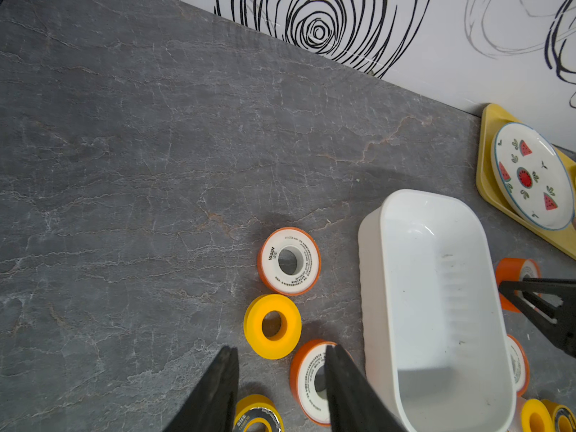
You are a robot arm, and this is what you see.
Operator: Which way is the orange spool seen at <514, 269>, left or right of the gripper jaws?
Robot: Right
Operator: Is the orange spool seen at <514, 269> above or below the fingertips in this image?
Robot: Above
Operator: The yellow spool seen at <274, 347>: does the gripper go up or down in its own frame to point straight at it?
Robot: Down
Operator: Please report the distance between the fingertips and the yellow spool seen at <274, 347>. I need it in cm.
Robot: 16.1 centimetres
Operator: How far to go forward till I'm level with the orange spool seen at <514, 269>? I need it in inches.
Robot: 7.5 inches
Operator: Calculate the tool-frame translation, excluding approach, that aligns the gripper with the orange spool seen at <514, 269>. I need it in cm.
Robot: Right 30.6 centimetres, down 10.9 centimetres
